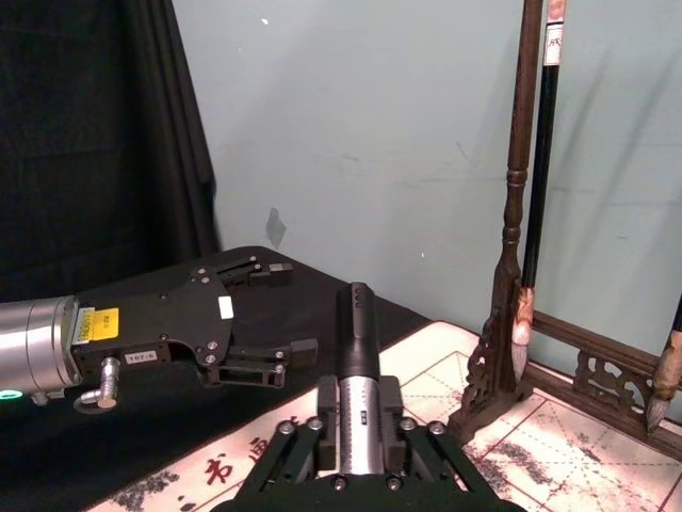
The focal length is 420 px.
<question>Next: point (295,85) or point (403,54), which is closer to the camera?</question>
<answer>point (403,54)</answer>
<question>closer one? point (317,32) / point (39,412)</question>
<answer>point (39,412)</answer>
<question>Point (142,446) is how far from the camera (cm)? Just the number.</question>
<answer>34.5</answer>
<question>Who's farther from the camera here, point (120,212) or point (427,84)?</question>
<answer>point (120,212)</answer>
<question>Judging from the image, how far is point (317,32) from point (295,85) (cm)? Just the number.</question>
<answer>8.5</answer>
